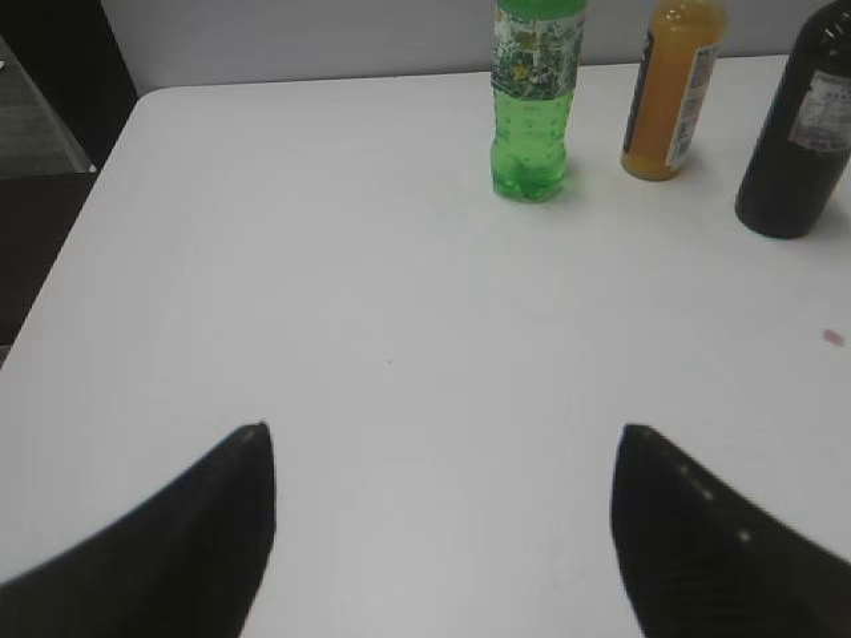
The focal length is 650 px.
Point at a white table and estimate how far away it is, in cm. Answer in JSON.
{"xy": [333, 267], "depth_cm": 49.8}
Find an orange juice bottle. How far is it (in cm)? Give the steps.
Position in the image: (676, 91)
Opposite edges: (638, 77), (703, 97)
Span in the image = √((703 - 638)² + (97 - 77)²) = 68 px
Physical span ≈ 4.9 cm
Depth = focal length × physical span / span in the image = 650 × 4.9 / 68 = 46.8 cm
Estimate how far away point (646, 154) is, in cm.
52.8
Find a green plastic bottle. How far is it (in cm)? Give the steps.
Position in the image: (535, 100)
Opposite edges: (494, 95), (571, 102)
Span in the image = √((571 - 494)² + (102 - 95)²) = 77 px
Physical span ≈ 5.7 cm
Depth = focal length × physical span / span in the image = 650 × 5.7 / 77 = 48.1 cm
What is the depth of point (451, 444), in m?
0.387
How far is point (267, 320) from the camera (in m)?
0.464
